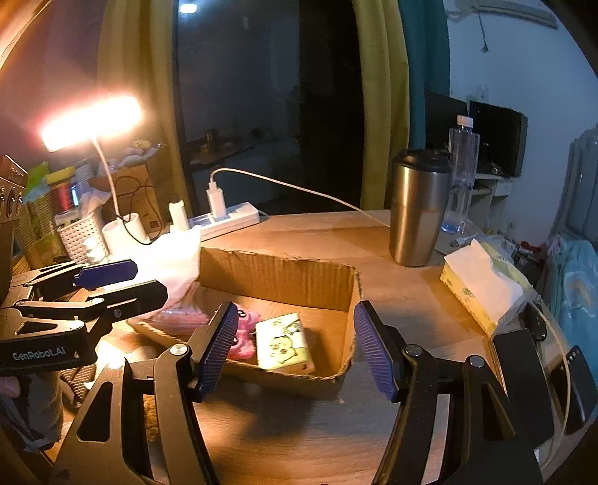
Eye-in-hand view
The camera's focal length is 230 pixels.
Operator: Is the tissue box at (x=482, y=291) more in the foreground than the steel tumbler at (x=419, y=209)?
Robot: Yes
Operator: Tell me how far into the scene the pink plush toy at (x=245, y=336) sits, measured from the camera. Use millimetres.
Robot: 218 millimetres
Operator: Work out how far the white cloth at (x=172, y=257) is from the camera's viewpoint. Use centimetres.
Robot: 24.3 centimetres
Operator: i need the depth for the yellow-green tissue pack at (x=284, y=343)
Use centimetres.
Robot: 19.8 centimetres
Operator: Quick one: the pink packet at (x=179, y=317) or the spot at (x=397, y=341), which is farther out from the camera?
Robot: The pink packet at (x=179, y=317)
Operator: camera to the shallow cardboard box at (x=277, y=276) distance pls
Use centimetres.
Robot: 26.4 centimetres
